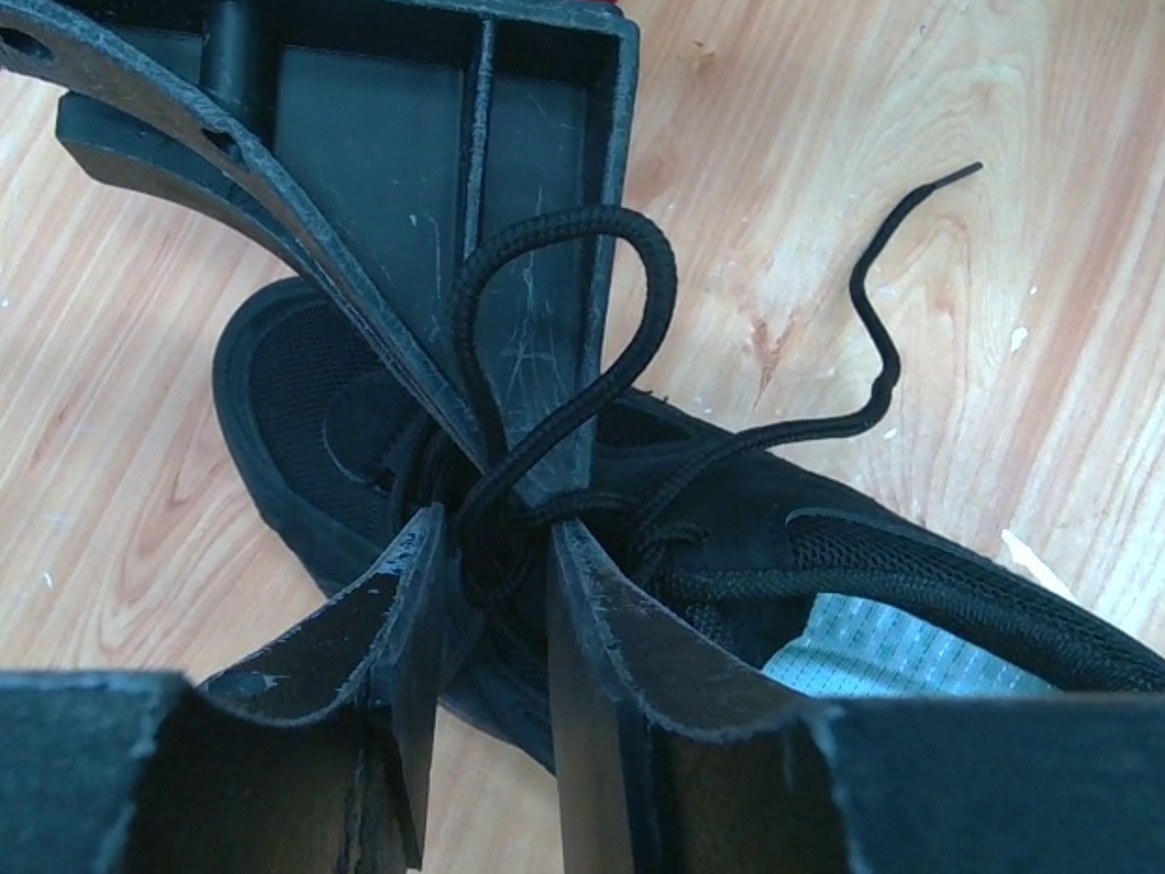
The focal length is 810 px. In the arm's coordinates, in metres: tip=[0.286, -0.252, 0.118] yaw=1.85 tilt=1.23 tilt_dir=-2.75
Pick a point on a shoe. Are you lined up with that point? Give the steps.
Shoe: at (823, 588)
Spot straight below the gripper: (599, 598)
Gap right in the image: about 0.057 m
Gap up in the image: about -0.010 m
Image right, in the arm's axes = (cos(yaw), sin(yaw)) = (cos(1.85), sin(1.85)) = (-0.276, 0.961)
Image up, in the arm's axes = (-sin(yaw), cos(yaw)) = (-0.961, -0.276)
Move = gap right * image right + gap up * image up = 0.057 * (-0.276, 0.961) + (-0.010) * (-0.961, -0.276) = (-0.006, 0.058) m
Target = tip + move = (0.286, -0.252) + (-0.006, 0.058) = (0.280, -0.194) m
Length of the move = sqrt((-0.006)^2 + 0.058^2) = 0.058 m
Lined up (within 0.02 m)? 0.058 >= 0.02, so no
